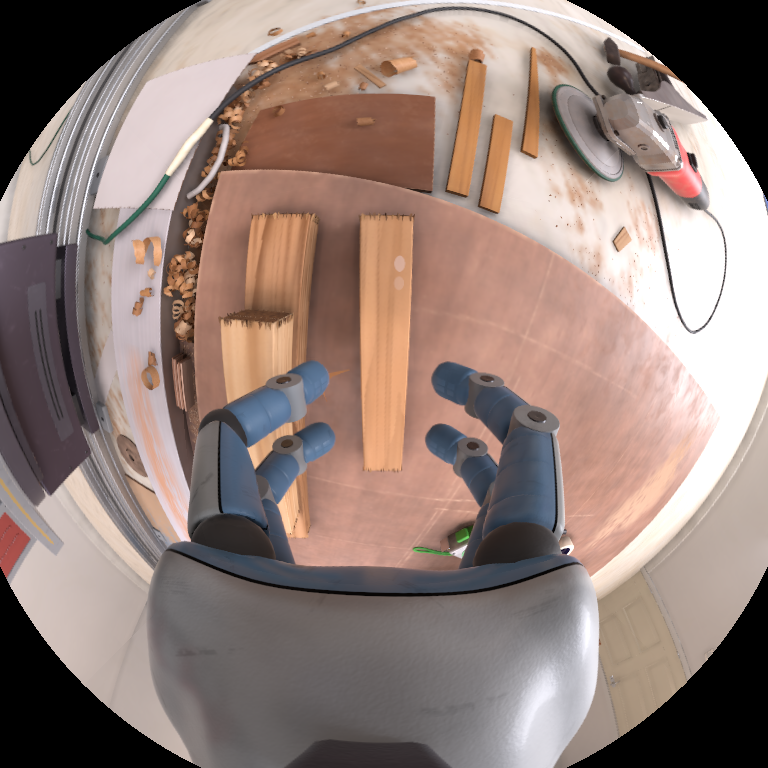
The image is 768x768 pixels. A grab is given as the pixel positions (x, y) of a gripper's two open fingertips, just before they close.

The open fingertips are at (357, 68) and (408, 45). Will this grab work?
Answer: No

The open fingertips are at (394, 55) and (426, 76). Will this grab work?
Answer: Yes

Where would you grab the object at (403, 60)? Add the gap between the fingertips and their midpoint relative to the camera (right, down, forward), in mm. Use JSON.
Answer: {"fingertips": [[377, 82], [432, 61]], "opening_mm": 66, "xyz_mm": [20, -292, 105]}

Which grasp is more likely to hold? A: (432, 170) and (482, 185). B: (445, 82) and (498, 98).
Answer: B

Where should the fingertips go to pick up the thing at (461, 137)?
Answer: [[451, 95], [490, 110]]

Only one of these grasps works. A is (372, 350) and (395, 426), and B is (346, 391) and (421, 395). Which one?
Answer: B

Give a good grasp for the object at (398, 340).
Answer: [[349, 355], [419, 356]]

